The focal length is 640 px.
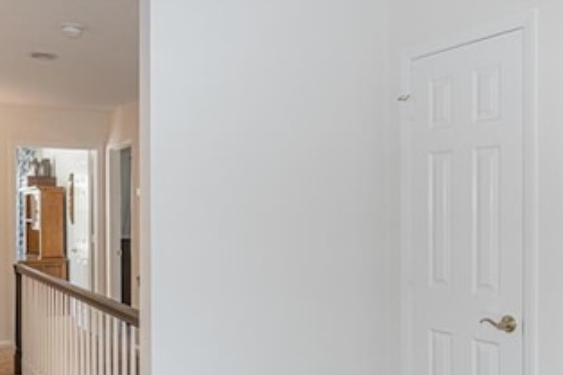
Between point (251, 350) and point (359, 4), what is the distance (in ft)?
5.40

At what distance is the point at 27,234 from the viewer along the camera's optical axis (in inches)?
361

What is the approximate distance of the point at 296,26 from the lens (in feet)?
9.34

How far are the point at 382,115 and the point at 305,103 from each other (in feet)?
1.39

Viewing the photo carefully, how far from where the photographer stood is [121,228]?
729cm

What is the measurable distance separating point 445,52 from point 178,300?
1515mm

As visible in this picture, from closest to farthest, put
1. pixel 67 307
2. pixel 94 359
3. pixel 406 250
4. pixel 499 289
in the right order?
pixel 499 289 < pixel 406 250 < pixel 94 359 < pixel 67 307

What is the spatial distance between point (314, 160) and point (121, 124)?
182 inches

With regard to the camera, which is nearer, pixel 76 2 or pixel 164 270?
pixel 164 270

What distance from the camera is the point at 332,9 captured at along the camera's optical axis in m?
2.95

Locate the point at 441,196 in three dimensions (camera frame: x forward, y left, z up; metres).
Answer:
(2.76, -0.71, -0.04)

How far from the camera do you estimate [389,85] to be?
3.06 metres

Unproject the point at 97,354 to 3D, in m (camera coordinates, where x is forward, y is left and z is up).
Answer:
(3.45, 0.94, -0.87)

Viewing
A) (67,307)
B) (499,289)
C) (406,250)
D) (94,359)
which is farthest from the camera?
(67,307)

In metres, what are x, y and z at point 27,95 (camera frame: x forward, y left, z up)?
(6.36, 2.31, 0.83)

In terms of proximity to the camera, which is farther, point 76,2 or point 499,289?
point 76,2

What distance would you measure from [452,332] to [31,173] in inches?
312

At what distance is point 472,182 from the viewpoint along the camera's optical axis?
2.59m

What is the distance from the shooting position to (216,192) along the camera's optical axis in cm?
259

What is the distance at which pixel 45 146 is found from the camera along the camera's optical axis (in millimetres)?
6961

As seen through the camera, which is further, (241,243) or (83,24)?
(83,24)

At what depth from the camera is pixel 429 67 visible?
283 centimetres

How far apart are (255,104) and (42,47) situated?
2419 mm
